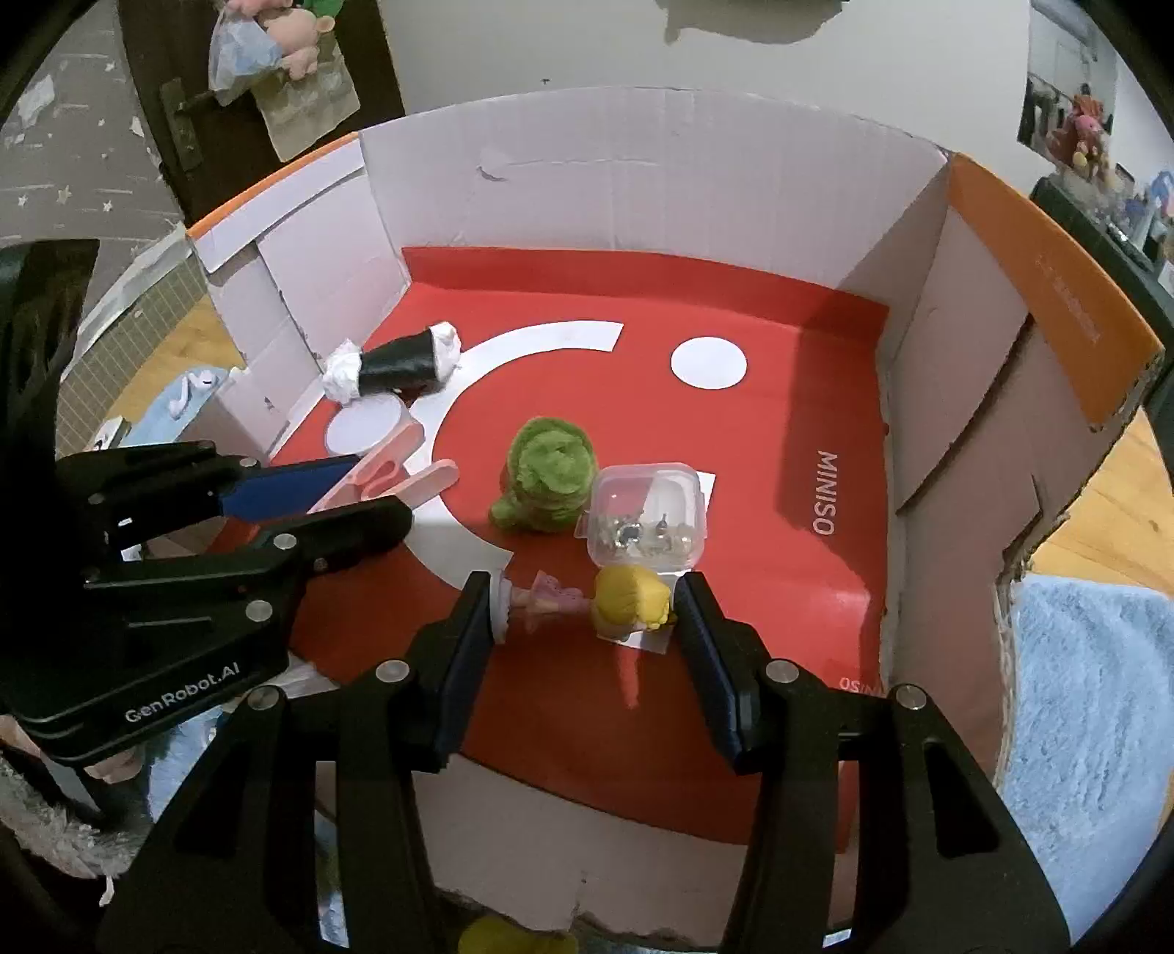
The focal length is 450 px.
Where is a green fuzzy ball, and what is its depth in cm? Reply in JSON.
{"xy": [547, 470], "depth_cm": 12.6}
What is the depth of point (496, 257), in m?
0.216
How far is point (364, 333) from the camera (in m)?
0.227
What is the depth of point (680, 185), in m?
0.160
